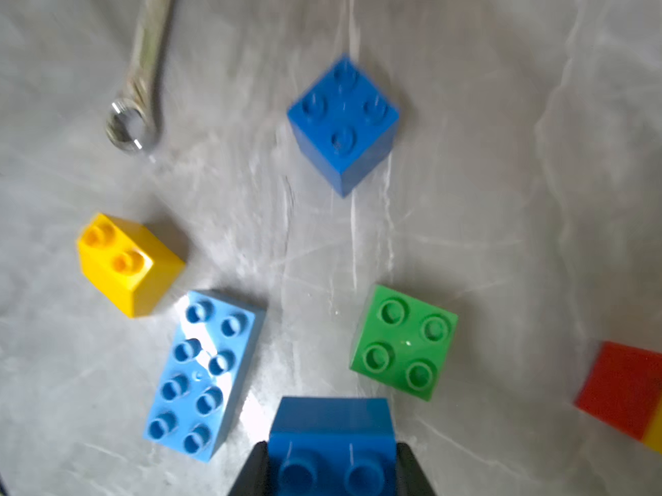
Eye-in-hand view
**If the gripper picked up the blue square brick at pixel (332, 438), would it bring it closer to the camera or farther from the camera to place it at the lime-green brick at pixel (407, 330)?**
Farther

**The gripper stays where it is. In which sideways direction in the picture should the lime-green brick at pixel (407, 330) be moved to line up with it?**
Left

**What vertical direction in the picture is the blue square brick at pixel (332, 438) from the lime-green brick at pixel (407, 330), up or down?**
Down

